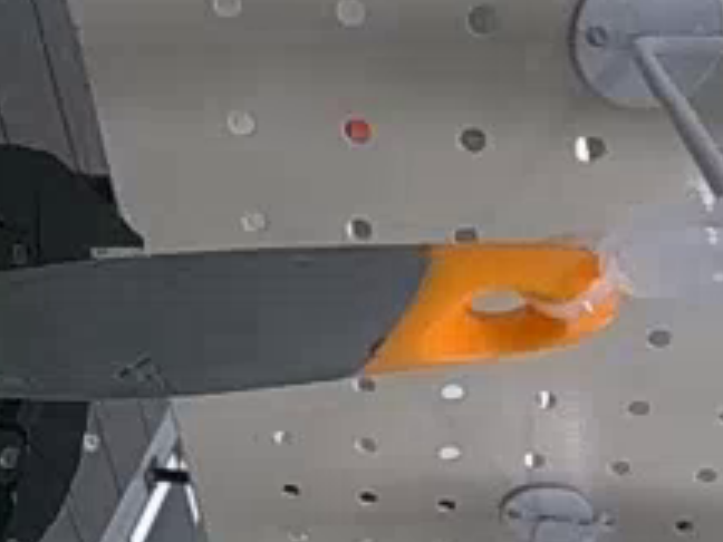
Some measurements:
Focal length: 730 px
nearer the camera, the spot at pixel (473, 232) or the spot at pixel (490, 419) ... spot at pixel (473, 232)
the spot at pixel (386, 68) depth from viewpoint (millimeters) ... 172
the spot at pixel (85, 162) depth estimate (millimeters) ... 709
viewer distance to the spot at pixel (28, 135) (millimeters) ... 625
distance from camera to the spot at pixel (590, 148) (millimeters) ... 174
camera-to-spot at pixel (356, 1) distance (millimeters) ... 165
